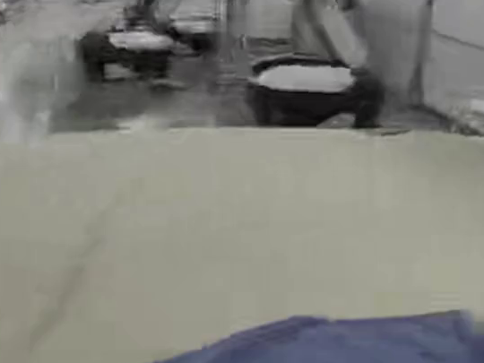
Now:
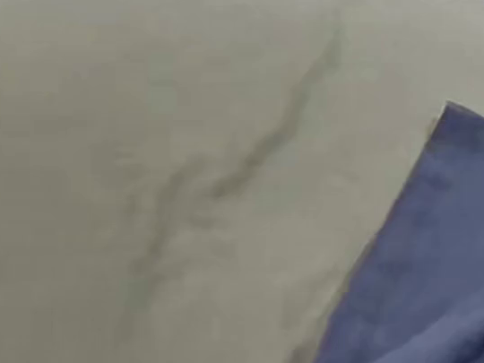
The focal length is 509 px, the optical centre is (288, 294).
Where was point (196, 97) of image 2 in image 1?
out of view
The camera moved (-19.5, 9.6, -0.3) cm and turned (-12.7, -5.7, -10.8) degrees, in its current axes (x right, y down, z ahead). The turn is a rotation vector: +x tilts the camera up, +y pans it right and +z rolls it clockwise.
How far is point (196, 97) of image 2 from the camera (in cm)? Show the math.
Same point in image 1: out of view, so can't triangulate
Depth ≈ 35.5 cm
